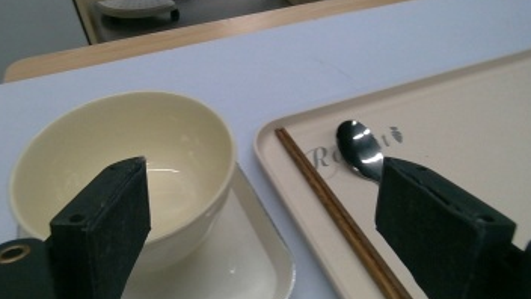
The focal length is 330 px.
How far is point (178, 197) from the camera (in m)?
0.238
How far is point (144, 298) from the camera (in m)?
0.191
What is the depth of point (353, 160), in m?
0.247
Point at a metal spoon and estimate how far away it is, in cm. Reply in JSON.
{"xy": [361, 151], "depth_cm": 24.8}
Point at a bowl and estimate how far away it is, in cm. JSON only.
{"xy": [159, 126], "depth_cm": 23.0}
